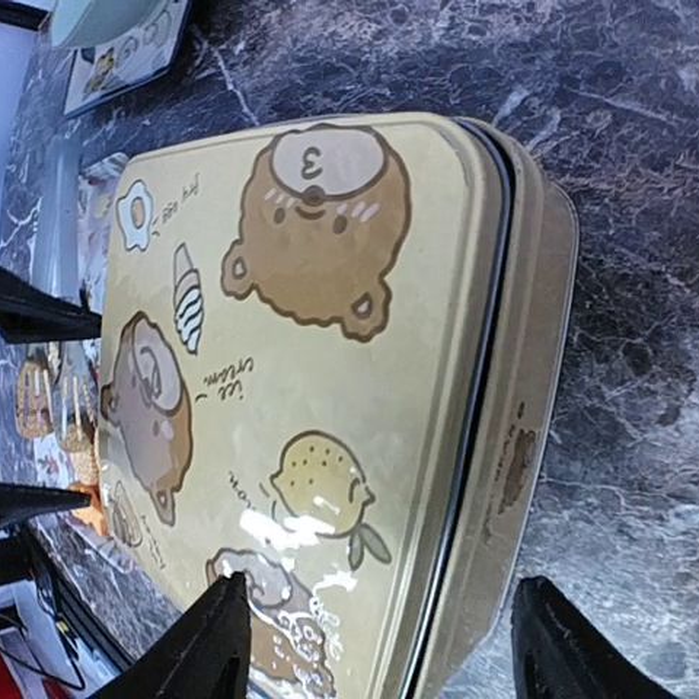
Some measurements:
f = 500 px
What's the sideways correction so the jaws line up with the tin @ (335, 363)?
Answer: 11 mm to the left
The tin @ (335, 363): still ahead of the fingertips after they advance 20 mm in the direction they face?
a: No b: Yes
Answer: b
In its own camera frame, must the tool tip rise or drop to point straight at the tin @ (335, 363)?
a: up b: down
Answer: a
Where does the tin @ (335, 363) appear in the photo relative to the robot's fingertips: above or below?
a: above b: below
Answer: a
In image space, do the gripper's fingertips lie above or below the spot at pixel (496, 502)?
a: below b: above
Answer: a
